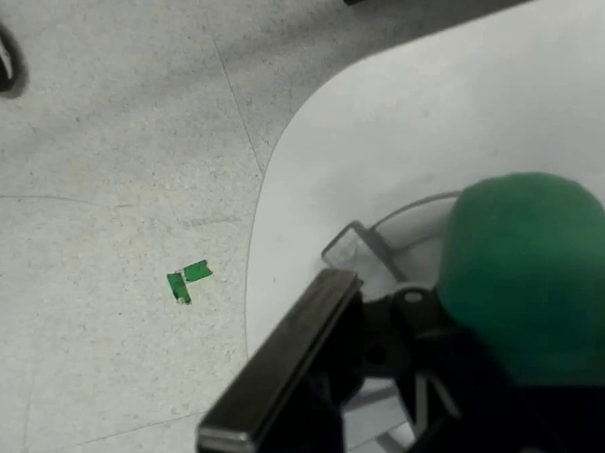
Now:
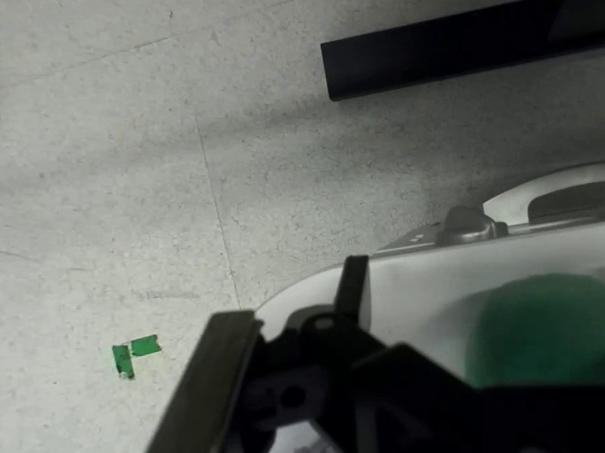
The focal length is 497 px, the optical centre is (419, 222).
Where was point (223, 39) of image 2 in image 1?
out of view
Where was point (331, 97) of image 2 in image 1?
[346, 2]
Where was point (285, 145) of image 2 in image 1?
[305, 59]
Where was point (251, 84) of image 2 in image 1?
[264, 0]
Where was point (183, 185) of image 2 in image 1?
[211, 112]
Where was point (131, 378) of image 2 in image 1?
[188, 302]
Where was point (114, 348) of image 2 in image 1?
[169, 276]
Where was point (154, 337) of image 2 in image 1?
[204, 262]
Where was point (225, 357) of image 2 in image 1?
on the gripper
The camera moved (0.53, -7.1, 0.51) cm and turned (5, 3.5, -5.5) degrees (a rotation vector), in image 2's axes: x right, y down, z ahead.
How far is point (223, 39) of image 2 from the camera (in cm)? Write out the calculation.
Same point in image 1: out of view, so can't triangulate
Estimated depth: about 66.3 cm
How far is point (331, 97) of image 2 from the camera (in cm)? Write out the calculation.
Same point in image 1: (346, 2)
Lens distortion: small
Corrected for the turn = (346, 2) rotated by (-5, -3.5, 5.5) degrees = (337, 43)
Disparity in y = 43 - 97 = -54 px
Pixels from centre = 43 - 222 = -179 px
Depth = (focal length * move down - pixels from centre * move ahead) / disparity = (497 * (-7.1) - (-179) * 0.51) / (-54) = (-3528.7 - (-91.29)) / (-54) = -3437.41 / (-54) = 63.7 cm
